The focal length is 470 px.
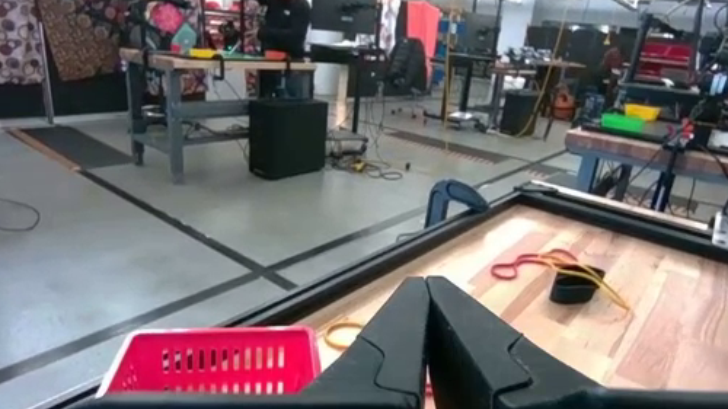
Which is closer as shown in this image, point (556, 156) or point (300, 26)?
point (300, 26)

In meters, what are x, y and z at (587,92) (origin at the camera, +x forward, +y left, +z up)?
(4.888, -2.360, 1.182)

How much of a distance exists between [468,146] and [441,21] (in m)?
1.381

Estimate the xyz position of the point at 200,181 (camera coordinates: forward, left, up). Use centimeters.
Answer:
(353.5, 120.0, 16.9)

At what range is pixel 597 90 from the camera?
483.2cm

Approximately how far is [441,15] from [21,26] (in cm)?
381.6

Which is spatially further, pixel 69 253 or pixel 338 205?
pixel 338 205

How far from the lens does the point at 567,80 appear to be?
4.982m

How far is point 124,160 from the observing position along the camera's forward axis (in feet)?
12.533

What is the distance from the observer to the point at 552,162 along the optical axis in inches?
180.35

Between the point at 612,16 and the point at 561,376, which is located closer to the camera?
the point at 561,376

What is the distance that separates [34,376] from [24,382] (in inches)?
1.19

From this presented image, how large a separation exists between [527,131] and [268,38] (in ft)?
10.467

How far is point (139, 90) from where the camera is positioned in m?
3.618

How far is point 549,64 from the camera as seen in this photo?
488.3cm

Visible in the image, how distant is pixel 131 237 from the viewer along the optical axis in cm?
255.5

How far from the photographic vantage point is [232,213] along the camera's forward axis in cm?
301.3

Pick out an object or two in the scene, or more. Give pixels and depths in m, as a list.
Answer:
- red basket (208, 360): 0.292 m
